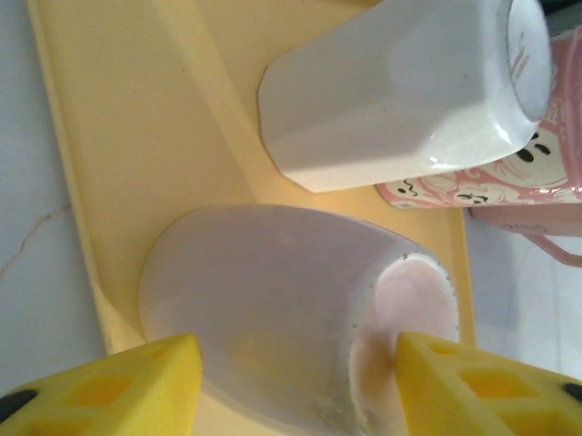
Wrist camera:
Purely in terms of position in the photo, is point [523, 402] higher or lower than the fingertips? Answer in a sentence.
In the photo, point [523, 402] appears lower than the fingertips.
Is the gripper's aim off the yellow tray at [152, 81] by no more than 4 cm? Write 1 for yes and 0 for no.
0
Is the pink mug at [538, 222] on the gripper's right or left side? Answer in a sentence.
Compared with the jaws, the pink mug at [538, 222] is off to the right.
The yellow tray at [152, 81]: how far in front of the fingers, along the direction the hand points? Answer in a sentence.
The remaining forward travel before the fingers are even with the yellow tray at [152, 81] is 9 cm.
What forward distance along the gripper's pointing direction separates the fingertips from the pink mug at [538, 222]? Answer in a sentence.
Only counting the approach direction, the pink mug at [538, 222] is forward of the fingertip plane by 18 cm.
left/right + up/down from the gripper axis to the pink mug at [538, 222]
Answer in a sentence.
The in-plane displacement from the gripper axis to the pink mug at [538, 222] amounts to 19 cm right and 5 cm down.
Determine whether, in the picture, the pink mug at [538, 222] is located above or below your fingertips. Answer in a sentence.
The pink mug at [538, 222] appears above the fingertips in the picture.
